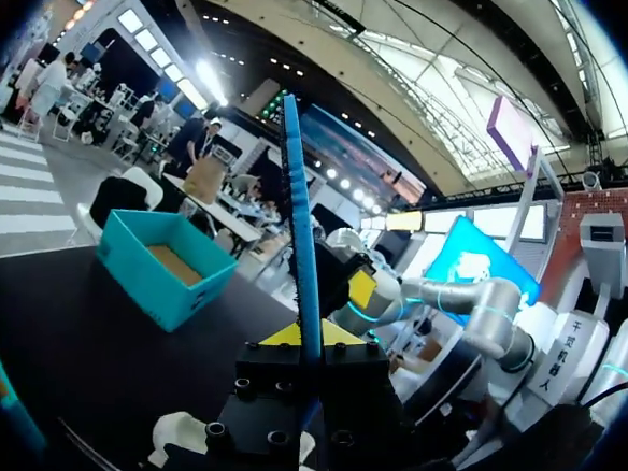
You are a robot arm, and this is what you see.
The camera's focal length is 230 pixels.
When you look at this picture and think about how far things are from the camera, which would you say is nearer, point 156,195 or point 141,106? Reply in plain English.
Of point 156,195 and point 141,106, the one in front from the camera's view is point 156,195.
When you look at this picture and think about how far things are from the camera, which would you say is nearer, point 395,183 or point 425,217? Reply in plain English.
Of point 395,183 and point 425,217, the one in front from the camera's view is point 425,217.
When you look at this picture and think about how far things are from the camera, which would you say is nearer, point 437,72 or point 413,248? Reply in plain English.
Of point 437,72 and point 413,248, the one in front from the camera's view is point 437,72.
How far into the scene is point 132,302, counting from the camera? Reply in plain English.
Point 132,302 has a depth from the camera of 0.39 m.
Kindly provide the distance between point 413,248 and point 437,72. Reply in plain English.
A string stretched from point 413,248 to point 437,72 would measure 4.35 m.
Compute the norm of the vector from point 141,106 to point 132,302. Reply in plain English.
Taking depth into account, point 141,106 and point 132,302 are 5.32 m apart.
